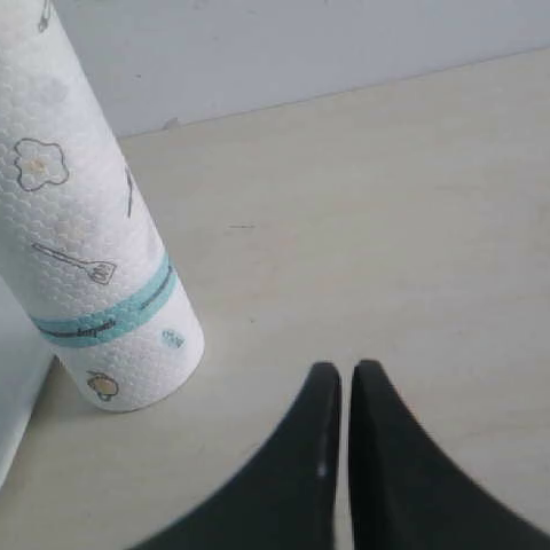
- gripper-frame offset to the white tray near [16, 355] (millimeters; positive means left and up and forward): 225, -131, 242
